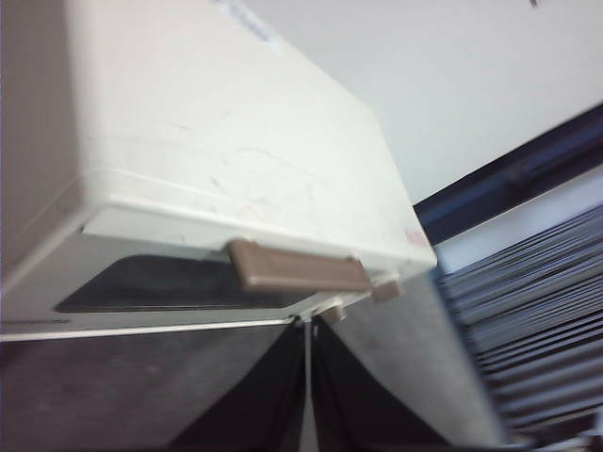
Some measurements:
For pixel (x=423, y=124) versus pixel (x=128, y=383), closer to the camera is pixel (x=128, y=383).
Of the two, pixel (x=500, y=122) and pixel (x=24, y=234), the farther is pixel (x=500, y=122).
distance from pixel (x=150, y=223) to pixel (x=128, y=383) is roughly 22 cm
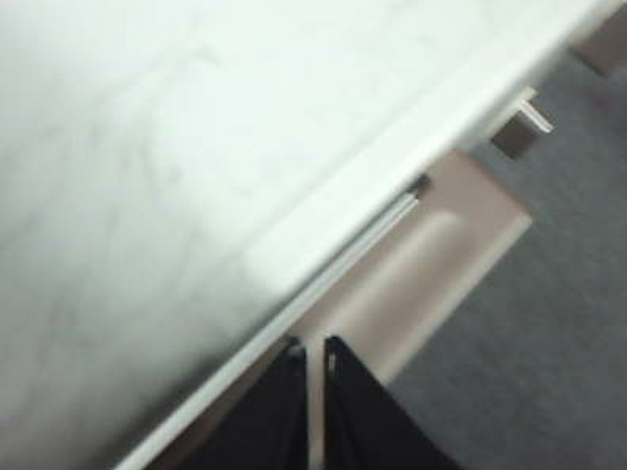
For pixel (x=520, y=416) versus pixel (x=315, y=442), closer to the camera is pixel (x=315, y=442).
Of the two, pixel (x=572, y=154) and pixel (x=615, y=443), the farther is pixel (x=572, y=154).
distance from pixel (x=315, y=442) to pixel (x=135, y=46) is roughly 9 cm
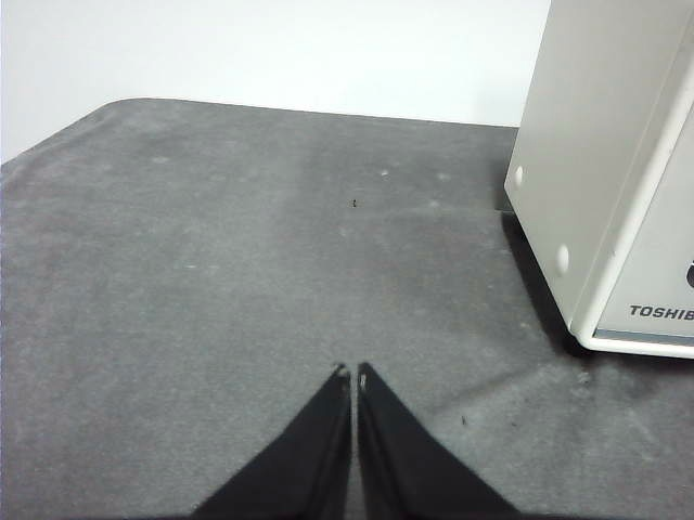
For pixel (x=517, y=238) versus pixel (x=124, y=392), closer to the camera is pixel (x=124, y=392).
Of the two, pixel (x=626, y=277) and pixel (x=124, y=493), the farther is pixel (x=626, y=277).
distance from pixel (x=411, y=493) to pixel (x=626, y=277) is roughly 22 cm
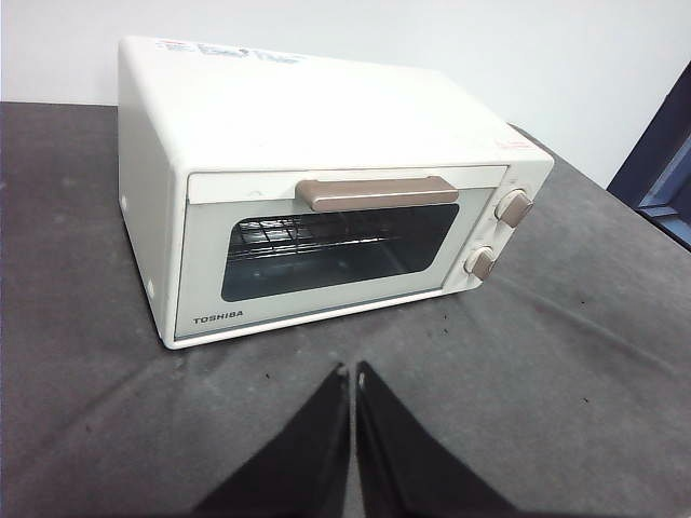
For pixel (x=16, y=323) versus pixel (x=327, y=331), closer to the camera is pixel (x=16, y=323).
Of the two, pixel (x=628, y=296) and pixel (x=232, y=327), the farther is pixel (x=628, y=296).
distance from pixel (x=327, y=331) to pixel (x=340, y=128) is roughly 21 cm
